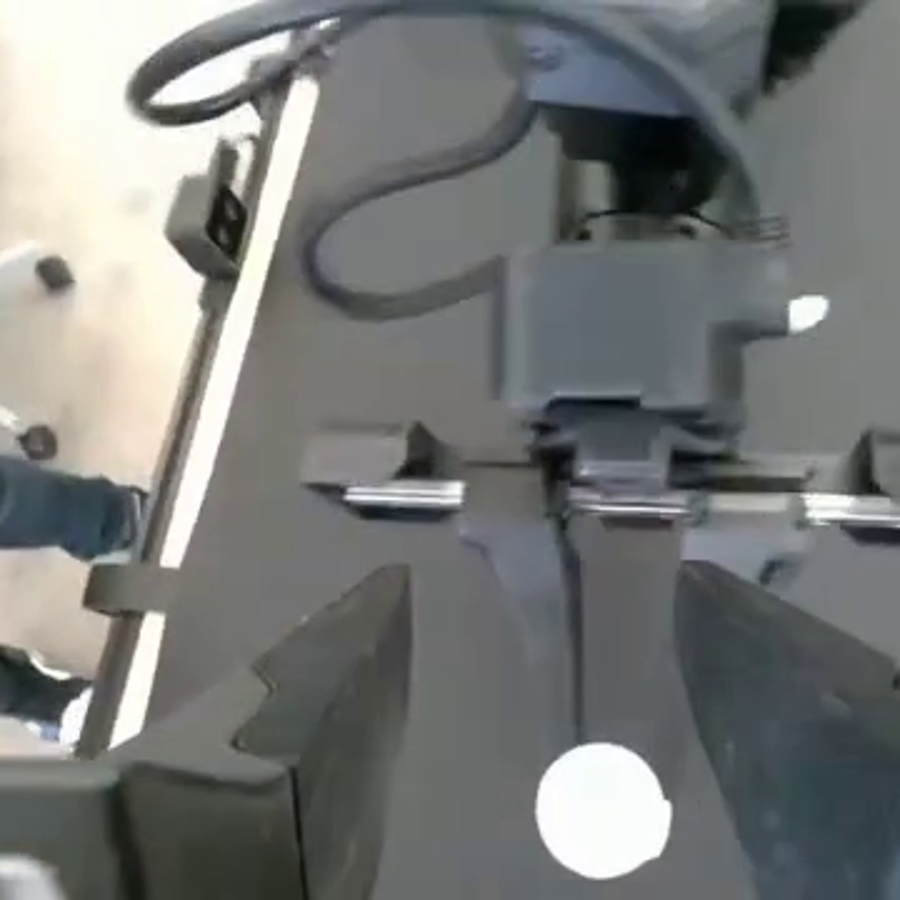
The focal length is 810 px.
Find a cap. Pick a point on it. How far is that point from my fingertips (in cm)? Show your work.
Where the fingertips would meet: pixel (541, 592), depth ≈ 10.9 cm
Cap: pixel (603, 808), depth ≈ 17.3 cm
Ahead = object depth - fingertip depth = 17.3 - 10.9 = 6.4 cm
Right of the fingertips ≈ 2.0 cm
Down from the fingertips ≈ 5.8 cm
Total distance = √(ahead² + right² + down²) = √(6.4² + 2.0² + 5.8²) = 8.9 cm
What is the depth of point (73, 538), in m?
1.123
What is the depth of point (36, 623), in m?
1.314
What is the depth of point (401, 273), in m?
0.484
